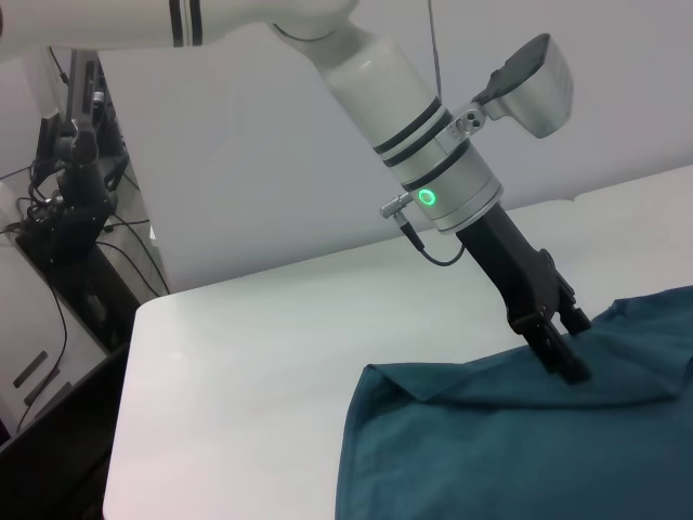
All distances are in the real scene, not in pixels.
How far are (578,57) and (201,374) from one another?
0.61 m

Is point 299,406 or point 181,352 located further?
point 181,352

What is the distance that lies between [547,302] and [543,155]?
425mm

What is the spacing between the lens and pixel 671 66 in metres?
0.88

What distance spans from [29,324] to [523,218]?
139.5cm

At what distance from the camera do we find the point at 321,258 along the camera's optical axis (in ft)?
2.86

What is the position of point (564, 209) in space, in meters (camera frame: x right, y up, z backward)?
(0.281, 0.070, -0.874)

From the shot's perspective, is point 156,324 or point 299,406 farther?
point 156,324

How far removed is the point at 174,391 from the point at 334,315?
184mm

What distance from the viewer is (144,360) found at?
27.52 inches

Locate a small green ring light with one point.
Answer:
[428, 196]

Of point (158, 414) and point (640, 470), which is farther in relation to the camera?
point (158, 414)

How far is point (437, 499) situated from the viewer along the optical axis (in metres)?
0.44

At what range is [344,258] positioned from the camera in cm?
85.6

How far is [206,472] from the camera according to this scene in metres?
0.51

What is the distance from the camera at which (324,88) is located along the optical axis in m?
0.80

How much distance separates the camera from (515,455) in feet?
1.54

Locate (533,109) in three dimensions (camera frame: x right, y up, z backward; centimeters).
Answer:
(12.5, 10.6, -45.9)
